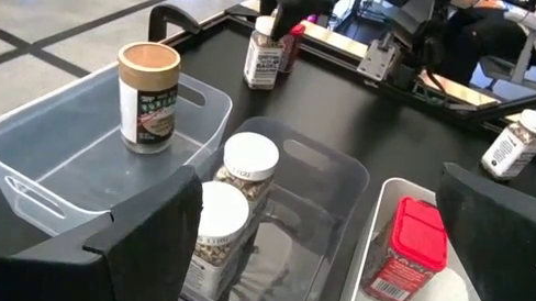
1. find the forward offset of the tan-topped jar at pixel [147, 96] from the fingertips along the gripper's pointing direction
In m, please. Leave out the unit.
0.253
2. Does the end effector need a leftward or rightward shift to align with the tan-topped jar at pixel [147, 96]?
left
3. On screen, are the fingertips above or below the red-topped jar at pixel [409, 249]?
Above
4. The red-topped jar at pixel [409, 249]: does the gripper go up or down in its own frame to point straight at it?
down
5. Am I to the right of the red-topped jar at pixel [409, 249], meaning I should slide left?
No
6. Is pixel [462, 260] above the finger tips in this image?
No
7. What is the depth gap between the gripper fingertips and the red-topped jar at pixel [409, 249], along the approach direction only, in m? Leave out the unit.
0.152
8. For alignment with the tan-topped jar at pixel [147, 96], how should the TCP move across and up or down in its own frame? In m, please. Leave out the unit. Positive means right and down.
-0.152, 0.042
